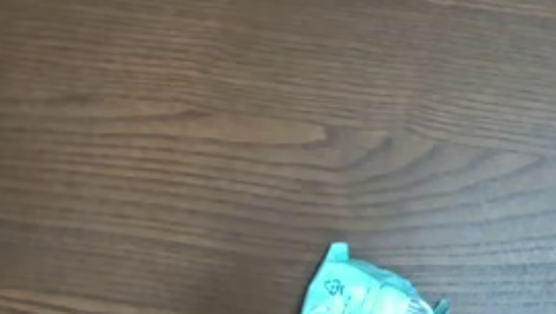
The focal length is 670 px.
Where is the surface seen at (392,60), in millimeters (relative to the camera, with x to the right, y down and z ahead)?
(72, -59, 415)

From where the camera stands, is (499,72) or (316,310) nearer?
(316,310)

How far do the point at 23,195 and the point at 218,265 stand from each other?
127 millimetres

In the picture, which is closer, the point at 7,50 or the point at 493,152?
the point at 493,152

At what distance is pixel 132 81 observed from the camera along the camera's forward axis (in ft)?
1.425

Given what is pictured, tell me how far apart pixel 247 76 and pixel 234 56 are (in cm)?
1.6

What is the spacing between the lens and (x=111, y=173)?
1.381 feet

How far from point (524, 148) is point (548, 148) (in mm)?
15

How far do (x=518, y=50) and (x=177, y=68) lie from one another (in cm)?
21.2

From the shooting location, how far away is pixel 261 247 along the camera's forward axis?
0.396 meters

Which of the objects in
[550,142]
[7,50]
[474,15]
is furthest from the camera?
[7,50]

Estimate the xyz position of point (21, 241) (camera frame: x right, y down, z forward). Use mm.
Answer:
(-151, 51, 418)

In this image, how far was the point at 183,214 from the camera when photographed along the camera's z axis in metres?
0.408

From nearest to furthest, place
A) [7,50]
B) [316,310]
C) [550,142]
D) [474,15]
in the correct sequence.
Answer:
1. [316,310]
2. [550,142]
3. [474,15]
4. [7,50]

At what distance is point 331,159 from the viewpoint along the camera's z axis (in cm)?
40.4

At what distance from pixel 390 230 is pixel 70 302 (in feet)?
0.632

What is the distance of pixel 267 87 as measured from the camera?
42.1 centimetres

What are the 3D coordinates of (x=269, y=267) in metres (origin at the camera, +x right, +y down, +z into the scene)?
(-0.004, 0.065, 0.393)

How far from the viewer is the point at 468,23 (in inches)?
16.29

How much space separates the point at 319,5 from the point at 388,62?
0.058 meters

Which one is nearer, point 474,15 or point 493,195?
point 493,195

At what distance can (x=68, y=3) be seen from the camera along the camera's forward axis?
17.86 inches

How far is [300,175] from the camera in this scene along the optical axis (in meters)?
0.404
